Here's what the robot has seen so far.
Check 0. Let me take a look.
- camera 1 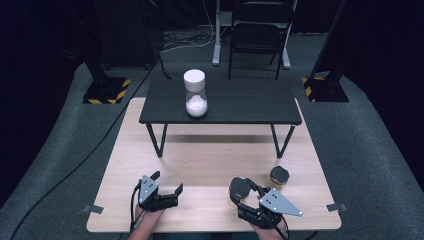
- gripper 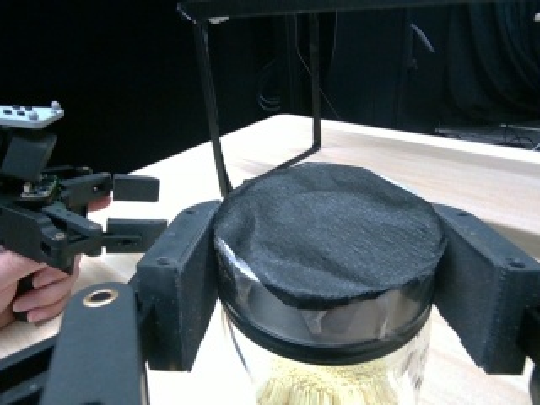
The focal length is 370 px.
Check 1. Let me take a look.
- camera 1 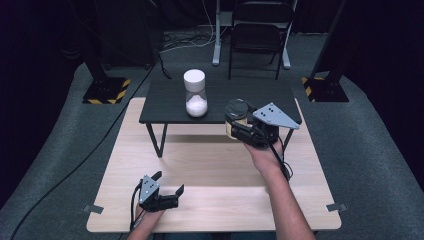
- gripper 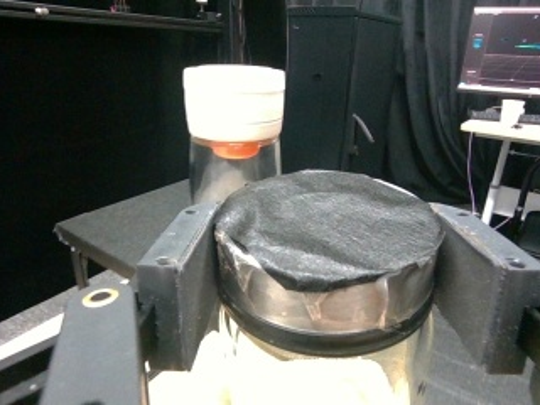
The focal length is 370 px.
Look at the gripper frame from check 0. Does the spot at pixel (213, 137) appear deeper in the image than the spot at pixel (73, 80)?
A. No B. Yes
A. No
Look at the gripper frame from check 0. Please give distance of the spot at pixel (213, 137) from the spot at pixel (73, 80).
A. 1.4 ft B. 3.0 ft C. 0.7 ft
B. 3.0 ft
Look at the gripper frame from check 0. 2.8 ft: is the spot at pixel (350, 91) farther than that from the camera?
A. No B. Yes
B. Yes
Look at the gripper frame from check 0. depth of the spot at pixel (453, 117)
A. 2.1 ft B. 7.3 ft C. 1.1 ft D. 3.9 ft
B. 7.3 ft
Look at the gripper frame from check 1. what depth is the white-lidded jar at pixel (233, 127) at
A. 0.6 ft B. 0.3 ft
A. 0.6 ft
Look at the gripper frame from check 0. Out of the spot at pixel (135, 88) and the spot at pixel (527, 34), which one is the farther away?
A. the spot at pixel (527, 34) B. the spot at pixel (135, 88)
A. the spot at pixel (527, 34)
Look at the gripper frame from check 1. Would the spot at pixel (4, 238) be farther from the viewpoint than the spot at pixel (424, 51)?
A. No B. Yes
A. No
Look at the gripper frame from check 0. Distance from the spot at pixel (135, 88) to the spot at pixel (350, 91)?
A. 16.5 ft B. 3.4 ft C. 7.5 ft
B. 3.4 ft
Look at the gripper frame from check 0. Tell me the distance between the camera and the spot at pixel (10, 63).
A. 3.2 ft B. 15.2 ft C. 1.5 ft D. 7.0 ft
A. 3.2 ft
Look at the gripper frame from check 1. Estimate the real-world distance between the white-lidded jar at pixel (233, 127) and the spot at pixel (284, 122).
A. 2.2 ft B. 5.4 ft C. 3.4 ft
B. 5.4 ft
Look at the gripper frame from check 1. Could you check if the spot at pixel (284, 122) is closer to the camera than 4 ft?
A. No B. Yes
A. No
